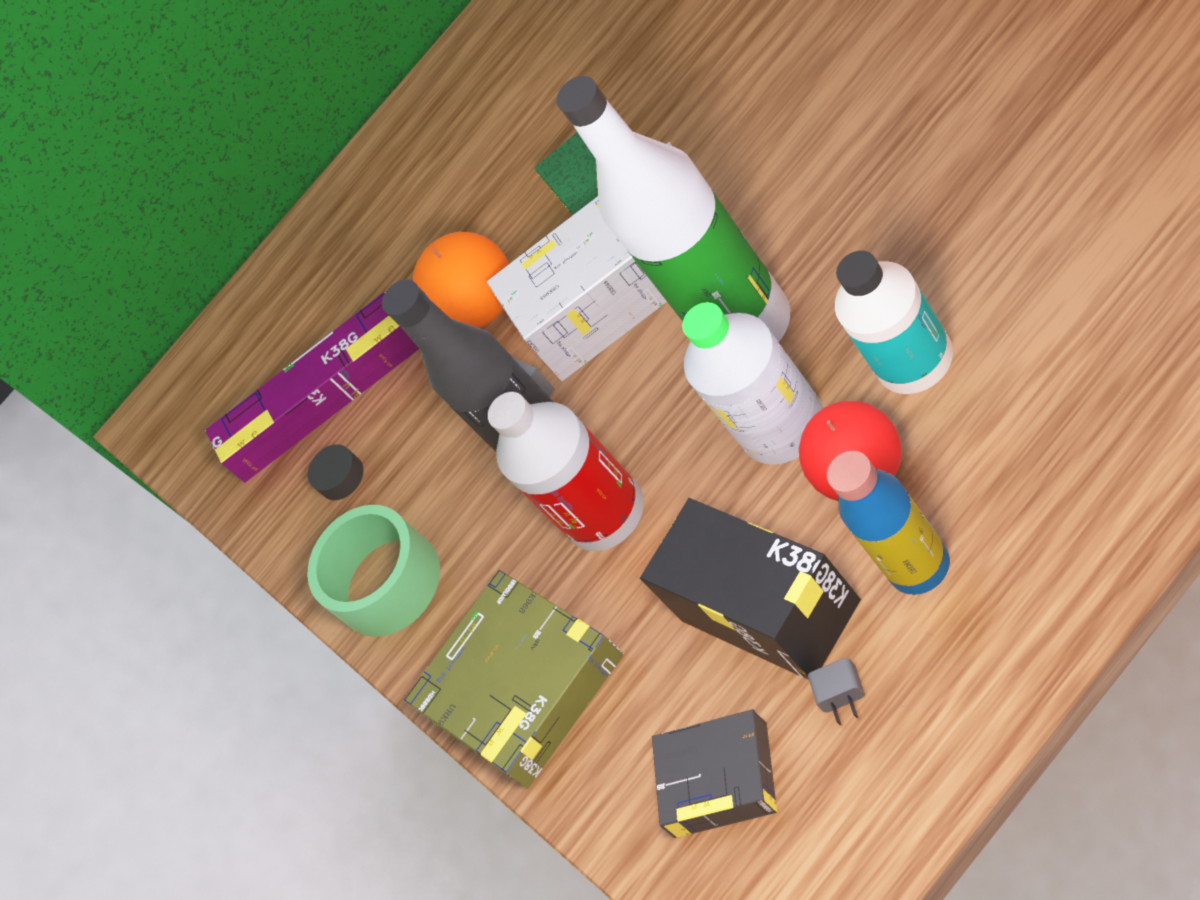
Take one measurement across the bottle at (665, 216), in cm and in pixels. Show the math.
Physical size ≈ 7.4 cm
Edges: (624, 245), (709, 186)
Apparent size = sqrt((709 - 624)^2 + (245 - 186)^2) = 103 px
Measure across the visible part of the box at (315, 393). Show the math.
Physical size ≈ 5.6 cm
Edges: (292, 363), (332, 415)
Apparent size = sqrt((332 - 292)^2 + (415 - 363)^2) = 66 px
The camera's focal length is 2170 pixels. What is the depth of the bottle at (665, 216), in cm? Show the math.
Distance from the camera = focal length * physical size / apparent size = 2170 * 7.4 / 103 = 155.9 cm
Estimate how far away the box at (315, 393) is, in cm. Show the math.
Distance from the camera = focal length * physical size / apparent size = 2170 * 5.6 / 66 = 184.1 cm
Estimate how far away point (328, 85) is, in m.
1.994
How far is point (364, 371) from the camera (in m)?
1.828
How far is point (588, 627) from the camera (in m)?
1.584
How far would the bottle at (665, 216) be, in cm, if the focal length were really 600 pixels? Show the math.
Distance from the camera = focal length * physical size / apparent size = 600 * 7.4 / 103 = 43.1 cm
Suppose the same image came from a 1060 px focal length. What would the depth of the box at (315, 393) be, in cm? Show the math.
Distance from the camera = focal length * physical size / apparent size = 1060 * 5.6 / 66 = 89.9 cm
